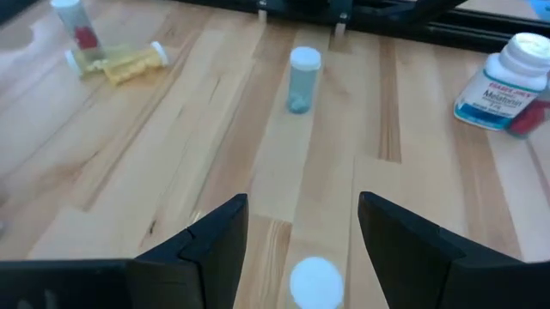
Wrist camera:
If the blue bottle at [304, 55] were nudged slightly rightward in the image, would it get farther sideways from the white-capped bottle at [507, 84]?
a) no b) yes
a
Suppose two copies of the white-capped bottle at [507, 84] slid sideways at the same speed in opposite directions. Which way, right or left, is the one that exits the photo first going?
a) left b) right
b
